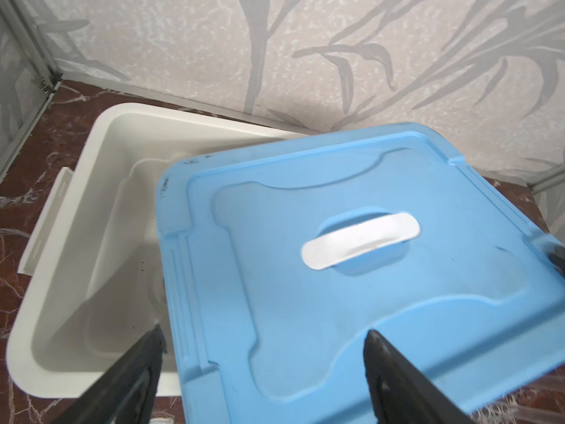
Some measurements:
- With the camera held level facing south, which way from centre lies the white tub at x=93, y=300, west or east?
a. east
b. west
- a.
- In a left-to-right scan of the image, is the white tub at x=93, y=300 met after or before the midpoint?
a. after
b. before
- b.
- Laying a cloth over one half of the frame, left or right, which half leaves the blue lid at x=464, y=293 covered?
a. left
b. right
- b.
